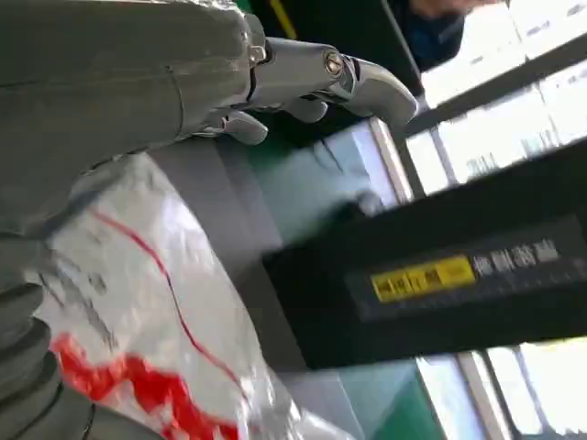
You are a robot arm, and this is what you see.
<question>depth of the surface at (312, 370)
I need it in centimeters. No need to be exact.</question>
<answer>36 centimeters.</answer>
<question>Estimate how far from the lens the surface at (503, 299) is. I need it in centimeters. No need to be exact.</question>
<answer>26 centimeters.</answer>
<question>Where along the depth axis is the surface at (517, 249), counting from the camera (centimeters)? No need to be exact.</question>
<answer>24 centimeters.</answer>
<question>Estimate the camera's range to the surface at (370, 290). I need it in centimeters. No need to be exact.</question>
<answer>31 centimeters.</answer>
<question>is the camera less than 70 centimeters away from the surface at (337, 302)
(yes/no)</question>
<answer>Yes.</answer>
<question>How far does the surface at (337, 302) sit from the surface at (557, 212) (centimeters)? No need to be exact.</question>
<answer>18 centimeters.</answer>
